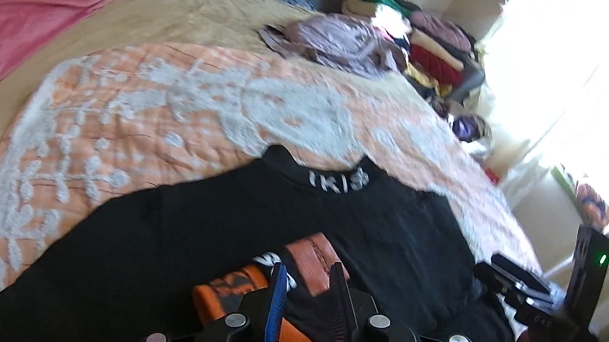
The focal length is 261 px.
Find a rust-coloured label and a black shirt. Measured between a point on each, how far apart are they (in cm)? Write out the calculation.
Rust-coloured label: at (315, 261), depth ≈ 20.8 cm
Black shirt: at (232, 236), depth ≈ 18.8 cm
Gap across the image ≈ 6.6 cm
Depth gap = 20.8 - 18.8 = 2.0 cm
Distance = √(gap across the image² + depth gap²) = √(6.6² + 2.0²) = 6.9 cm
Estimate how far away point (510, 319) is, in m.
0.28
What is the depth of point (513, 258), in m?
0.40
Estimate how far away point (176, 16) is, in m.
0.50
